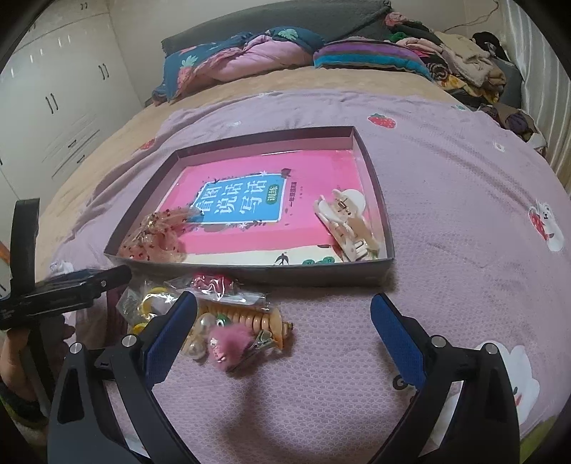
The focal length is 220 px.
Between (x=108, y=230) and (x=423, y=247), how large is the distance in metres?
0.452

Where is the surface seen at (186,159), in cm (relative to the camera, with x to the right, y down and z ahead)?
(-17.3, -13.3, 34.6)

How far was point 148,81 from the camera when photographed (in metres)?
1.782

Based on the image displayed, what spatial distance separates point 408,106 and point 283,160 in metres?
0.377

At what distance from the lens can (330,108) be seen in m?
0.423

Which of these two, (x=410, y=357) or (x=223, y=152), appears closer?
(x=410, y=357)

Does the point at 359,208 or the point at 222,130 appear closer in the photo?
the point at 359,208

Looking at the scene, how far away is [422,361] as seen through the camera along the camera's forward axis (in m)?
0.058

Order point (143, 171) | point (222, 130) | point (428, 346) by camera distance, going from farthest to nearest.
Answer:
1. point (222, 130)
2. point (143, 171)
3. point (428, 346)

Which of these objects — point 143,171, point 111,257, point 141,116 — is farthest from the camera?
point 141,116

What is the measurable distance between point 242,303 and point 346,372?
9.1 cm

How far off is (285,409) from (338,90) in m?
0.688

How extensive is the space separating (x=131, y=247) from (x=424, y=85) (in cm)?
104.5

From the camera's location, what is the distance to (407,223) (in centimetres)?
19.9

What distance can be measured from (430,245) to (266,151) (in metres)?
0.264

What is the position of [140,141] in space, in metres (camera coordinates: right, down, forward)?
(-0.538, -0.348, 0.637)

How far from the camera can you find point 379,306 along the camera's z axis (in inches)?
4.03

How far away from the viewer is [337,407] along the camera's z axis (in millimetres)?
113

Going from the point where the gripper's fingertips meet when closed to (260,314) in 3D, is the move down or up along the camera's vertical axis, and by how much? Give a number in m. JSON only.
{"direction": "down", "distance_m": 0.022}

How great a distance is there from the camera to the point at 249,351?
0.135 meters

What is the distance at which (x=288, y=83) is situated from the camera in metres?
0.684

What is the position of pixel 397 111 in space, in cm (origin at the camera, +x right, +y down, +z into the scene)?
(24.9, -27.0, 38.0)

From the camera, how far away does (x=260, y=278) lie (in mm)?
170

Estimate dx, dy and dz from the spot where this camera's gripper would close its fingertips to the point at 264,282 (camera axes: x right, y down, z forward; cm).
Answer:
(-1.7, 0.3, 4.7)

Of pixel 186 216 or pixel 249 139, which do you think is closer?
pixel 186 216

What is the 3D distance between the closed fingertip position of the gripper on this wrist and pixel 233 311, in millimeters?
54

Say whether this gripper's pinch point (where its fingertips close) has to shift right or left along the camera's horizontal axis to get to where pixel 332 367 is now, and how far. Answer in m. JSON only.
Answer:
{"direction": "right", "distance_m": 0.034}
